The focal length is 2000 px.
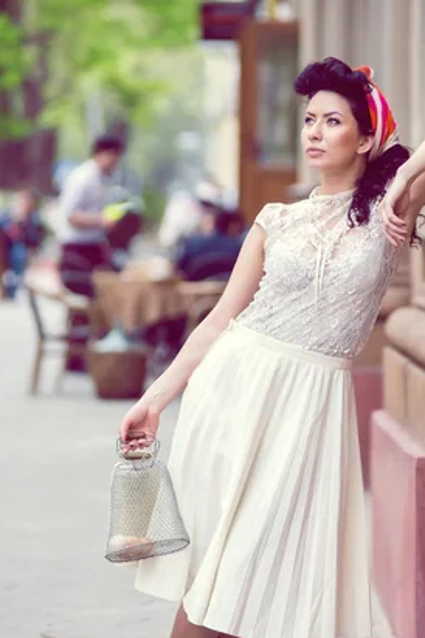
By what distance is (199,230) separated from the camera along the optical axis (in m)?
23.5

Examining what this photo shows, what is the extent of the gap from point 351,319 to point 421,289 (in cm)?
277

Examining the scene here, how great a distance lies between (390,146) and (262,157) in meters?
12.5

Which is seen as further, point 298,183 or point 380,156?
point 298,183

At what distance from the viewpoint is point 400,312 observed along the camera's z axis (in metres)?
7.96

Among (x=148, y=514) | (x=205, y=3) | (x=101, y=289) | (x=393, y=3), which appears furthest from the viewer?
(x=205, y=3)

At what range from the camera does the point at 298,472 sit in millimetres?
5010

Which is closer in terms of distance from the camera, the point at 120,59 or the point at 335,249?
the point at 335,249

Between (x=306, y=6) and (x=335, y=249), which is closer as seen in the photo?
(x=335, y=249)

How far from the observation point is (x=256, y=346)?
16.6 ft

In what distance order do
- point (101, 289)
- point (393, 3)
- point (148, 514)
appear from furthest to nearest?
point (101, 289)
point (393, 3)
point (148, 514)

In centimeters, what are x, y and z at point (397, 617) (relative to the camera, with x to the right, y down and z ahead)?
(64, 102, 684)

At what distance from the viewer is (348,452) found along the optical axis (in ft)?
16.7

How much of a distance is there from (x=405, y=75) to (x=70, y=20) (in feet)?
102

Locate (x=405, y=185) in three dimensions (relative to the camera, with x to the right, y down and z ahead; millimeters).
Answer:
(466, -322, 4824)

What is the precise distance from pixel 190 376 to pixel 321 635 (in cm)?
75

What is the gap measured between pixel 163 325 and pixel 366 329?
13042 mm

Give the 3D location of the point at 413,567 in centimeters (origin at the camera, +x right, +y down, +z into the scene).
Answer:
(65, 80, 641)

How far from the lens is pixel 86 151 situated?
263ft

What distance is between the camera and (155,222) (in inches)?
2370

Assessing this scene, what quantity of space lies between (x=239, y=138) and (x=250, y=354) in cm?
1270

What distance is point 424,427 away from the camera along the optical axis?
264 inches

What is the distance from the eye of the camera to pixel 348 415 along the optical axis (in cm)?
509
